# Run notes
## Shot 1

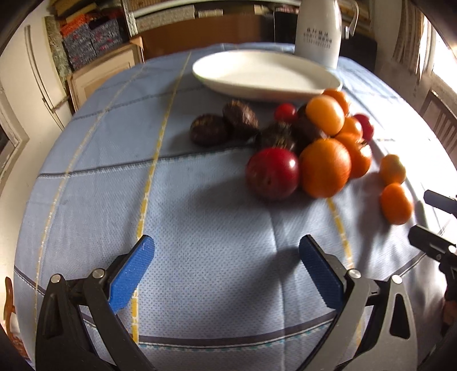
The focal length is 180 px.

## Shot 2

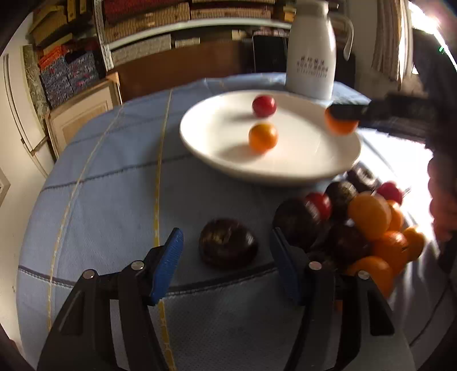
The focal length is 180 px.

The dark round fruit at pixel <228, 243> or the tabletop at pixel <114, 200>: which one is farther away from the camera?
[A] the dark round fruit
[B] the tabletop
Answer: [B] the tabletop
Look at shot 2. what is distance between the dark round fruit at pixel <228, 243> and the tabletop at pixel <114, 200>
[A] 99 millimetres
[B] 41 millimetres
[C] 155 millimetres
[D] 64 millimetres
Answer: [C] 155 millimetres
